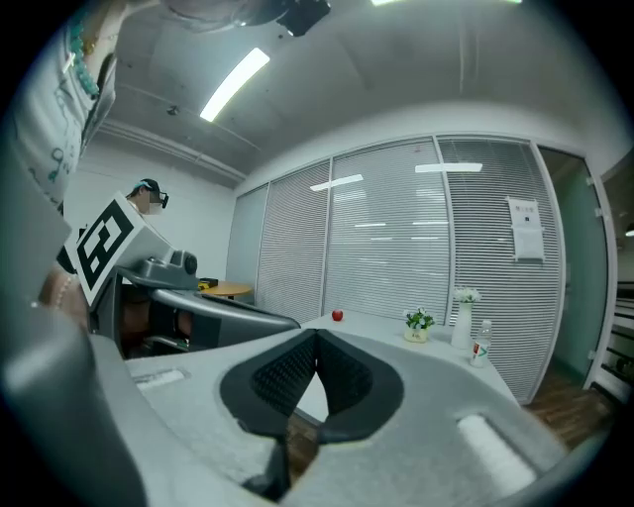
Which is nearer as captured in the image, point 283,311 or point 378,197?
point 378,197

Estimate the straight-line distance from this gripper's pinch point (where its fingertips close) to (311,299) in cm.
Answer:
154.5

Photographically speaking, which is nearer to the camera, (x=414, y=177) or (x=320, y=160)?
(x=414, y=177)

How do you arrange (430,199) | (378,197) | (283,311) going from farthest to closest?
1. (283,311)
2. (378,197)
3. (430,199)

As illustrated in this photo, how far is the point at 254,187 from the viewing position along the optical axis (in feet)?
8.194

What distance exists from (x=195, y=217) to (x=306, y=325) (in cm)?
295.2

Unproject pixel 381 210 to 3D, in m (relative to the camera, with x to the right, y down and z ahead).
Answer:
(0.581, -0.413, 1.290)

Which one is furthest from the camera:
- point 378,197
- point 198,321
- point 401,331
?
point 378,197

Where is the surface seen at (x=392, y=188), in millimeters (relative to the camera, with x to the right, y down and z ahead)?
(690, -623, 1248)

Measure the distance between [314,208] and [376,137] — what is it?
3.650 ft

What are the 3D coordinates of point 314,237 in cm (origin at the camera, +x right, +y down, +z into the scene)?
(-5.0, -20.2, 166.6)

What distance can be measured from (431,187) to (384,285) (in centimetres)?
95.7

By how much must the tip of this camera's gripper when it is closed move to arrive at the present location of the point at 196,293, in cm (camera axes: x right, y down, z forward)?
(-10.3, -1.8, 0.4)

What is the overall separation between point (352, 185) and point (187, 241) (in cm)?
291.8

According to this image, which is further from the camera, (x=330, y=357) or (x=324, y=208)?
(x=324, y=208)

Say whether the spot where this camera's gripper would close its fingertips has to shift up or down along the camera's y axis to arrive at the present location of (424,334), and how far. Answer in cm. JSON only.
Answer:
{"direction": "down", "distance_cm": 38.2}

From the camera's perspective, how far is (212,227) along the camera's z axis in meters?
2.609

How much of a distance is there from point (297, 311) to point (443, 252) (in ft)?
5.136

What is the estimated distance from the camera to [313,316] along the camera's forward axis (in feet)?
5.083

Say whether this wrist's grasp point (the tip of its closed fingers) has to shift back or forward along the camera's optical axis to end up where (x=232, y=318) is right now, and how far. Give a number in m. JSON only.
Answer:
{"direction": "back", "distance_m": 0.027}

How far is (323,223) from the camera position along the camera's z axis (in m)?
1.625

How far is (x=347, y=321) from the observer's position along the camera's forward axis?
1.034m

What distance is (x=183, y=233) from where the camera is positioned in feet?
7.142

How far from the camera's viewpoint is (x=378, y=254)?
4.149ft

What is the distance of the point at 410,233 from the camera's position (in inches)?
44.65

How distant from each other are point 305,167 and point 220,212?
2095 millimetres

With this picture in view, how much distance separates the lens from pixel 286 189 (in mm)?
2042
